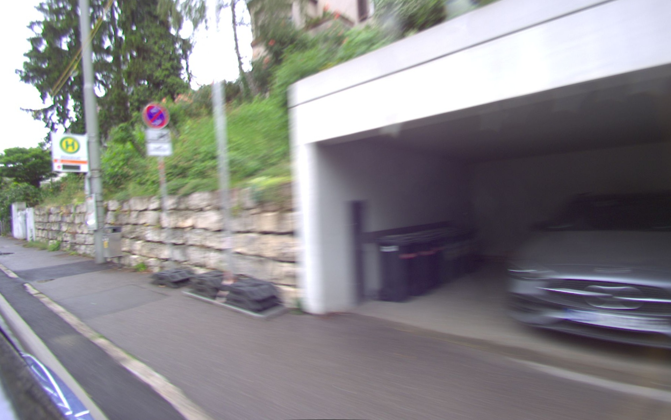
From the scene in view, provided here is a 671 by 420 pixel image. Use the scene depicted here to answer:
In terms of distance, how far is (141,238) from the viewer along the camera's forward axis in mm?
8270

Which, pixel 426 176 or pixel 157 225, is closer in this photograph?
pixel 426 176

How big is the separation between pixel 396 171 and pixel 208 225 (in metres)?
3.36

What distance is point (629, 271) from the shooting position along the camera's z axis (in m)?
2.78

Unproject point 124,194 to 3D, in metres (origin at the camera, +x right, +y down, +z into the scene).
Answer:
(-5.82, -0.41, 9.88)

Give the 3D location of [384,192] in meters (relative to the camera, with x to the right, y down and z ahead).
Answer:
(0.84, -0.25, 5.41)

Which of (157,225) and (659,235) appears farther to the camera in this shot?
(157,225)

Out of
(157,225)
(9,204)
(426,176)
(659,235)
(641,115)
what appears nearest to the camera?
(659,235)

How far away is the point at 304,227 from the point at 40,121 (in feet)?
76.8

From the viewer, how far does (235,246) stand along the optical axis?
558 centimetres

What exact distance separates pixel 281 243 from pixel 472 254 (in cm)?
402

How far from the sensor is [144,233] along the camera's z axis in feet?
26.4

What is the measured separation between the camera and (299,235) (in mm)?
4586

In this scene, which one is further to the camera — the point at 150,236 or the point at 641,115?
the point at 150,236

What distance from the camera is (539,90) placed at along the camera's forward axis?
111 inches

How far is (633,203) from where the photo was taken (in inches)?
167

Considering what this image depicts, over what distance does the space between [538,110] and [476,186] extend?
4.38 meters

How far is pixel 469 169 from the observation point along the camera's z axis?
324 inches

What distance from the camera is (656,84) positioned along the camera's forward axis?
343cm

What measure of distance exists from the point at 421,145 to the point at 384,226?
181 cm

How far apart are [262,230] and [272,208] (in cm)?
44

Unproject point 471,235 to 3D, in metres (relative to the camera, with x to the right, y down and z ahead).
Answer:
(2.72, 0.50, 6.71)

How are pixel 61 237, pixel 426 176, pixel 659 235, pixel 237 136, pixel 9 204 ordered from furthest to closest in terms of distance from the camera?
pixel 9 204 → pixel 61 237 → pixel 237 136 → pixel 426 176 → pixel 659 235
